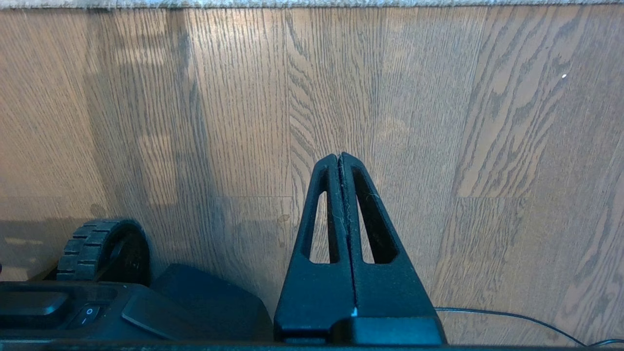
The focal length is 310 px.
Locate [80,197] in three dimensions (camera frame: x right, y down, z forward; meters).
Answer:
(-0.381, 0.032, 0.514)

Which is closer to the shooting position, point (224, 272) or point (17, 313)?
point (17, 313)

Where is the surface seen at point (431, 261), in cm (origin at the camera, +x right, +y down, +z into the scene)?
(20.2, 14.2, 53.5)

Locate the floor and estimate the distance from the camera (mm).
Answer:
(487, 146), 452 mm

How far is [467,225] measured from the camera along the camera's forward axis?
0.504 metres

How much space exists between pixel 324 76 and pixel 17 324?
0.433 meters

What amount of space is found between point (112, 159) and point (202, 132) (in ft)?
0.502

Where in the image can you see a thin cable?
(512, 315)

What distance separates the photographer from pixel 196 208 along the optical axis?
51.4cm

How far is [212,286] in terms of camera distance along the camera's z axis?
1.741ft

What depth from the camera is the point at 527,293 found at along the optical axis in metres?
0.561

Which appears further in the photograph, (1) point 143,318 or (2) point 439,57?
(2) point 439,57

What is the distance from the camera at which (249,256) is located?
54.8cm

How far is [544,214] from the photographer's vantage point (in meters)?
0.497

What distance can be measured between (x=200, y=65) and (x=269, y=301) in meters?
0.422

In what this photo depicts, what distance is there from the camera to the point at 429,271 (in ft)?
1.783

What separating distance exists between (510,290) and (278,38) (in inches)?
22.48

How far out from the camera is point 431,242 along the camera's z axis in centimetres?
52.0

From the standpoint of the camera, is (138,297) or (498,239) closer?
(138,297)
